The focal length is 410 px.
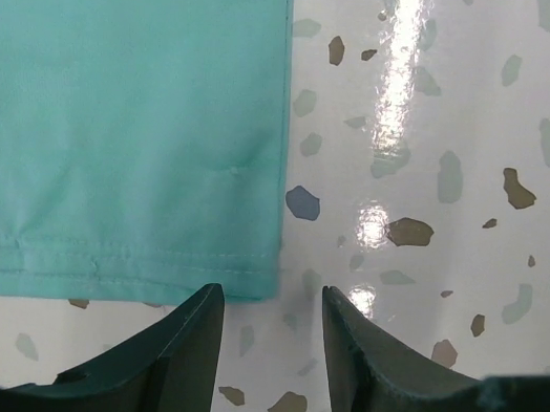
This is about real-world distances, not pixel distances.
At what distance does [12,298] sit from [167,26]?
0.433 ft

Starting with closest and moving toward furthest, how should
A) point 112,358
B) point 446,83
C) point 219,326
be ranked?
point 112,358 < point 219,326 < point 446,83

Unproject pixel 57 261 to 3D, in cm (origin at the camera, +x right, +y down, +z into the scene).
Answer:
(-9.2, 2.4, 17.6)

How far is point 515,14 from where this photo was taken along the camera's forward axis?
0.503 feet

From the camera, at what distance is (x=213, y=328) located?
0.409ft

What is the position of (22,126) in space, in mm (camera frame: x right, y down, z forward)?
(-100, -32, 168)

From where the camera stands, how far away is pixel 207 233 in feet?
0.56

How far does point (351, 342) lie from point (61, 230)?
13.7 cm

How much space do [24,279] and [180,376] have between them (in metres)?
0.13

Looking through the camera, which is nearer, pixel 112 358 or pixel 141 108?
pixel 112 358

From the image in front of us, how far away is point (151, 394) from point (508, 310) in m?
0.16

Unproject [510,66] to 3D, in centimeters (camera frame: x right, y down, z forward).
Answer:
(9.2, -5.4, 15.6)

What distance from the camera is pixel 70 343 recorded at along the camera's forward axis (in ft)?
0.60

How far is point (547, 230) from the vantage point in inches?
6.50

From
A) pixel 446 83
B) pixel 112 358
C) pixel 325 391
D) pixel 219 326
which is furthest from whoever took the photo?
pixel 325 391

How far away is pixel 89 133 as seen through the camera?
0.548 ft

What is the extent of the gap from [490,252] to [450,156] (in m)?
0.04

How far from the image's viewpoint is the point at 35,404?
42mm

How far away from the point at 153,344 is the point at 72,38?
0.13 metres

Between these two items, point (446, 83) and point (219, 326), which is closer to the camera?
point (219, 326)

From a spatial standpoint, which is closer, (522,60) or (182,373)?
(182,373)

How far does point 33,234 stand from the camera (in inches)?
6.87

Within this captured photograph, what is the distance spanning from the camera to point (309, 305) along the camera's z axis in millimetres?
174
